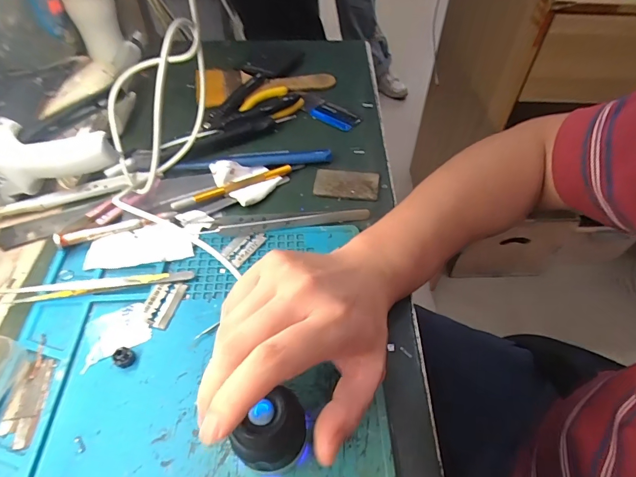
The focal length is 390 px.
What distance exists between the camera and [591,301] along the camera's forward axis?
117.7 centimetres

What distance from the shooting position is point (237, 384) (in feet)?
0.557

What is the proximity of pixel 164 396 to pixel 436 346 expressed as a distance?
15.71 inches

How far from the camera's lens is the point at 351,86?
1.622ft

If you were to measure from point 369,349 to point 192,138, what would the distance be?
0.295 meters

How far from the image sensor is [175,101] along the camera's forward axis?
486mm

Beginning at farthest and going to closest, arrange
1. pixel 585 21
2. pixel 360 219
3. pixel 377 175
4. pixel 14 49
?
1. pixel 585 21
2. pixel 14 49
3. pixel 377 175
4. pixel 360 219

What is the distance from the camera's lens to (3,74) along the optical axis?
0.495m

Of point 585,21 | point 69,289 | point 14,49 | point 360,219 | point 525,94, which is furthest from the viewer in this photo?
point 525,94

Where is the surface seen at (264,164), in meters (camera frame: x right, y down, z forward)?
(-0.053, -0.071, 0.397)

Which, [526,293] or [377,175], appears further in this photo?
[526,293]

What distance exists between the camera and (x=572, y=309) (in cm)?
119.6

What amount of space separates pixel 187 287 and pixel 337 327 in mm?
156

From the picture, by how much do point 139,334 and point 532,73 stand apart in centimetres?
74.5

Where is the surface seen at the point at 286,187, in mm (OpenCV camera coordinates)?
(-30, -47, 381)

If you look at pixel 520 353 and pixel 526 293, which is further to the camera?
pixel 526 293

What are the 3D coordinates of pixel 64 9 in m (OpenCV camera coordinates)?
(-0.297, -0.266, 0.490)

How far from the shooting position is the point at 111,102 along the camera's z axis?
37.8 cm

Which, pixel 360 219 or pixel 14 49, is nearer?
pixel 360 219

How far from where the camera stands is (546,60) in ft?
2.248

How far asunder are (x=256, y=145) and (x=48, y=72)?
0.277 metres

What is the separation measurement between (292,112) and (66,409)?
1.156ft

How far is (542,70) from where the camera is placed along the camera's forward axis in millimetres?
700
